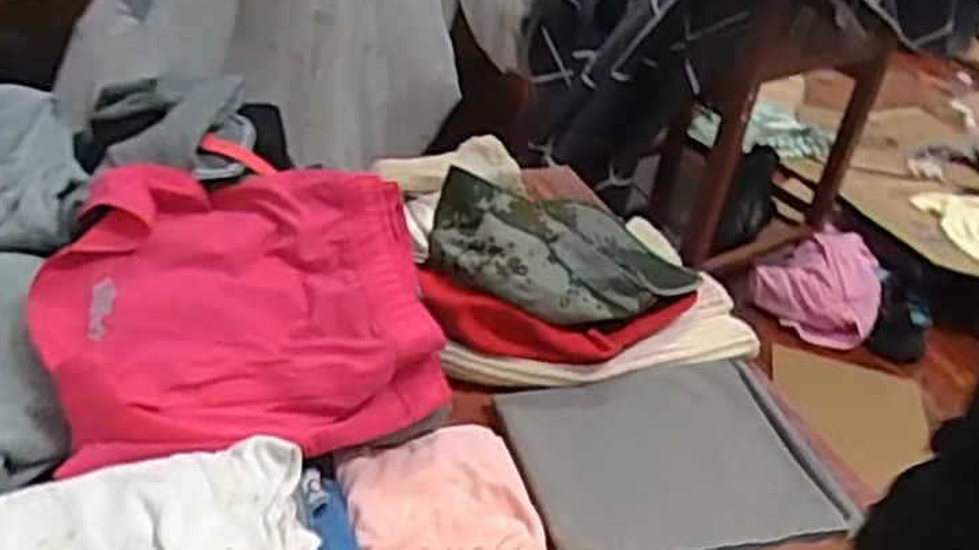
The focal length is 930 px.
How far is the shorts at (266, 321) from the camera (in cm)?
63.7
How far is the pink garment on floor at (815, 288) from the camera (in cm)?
141.6
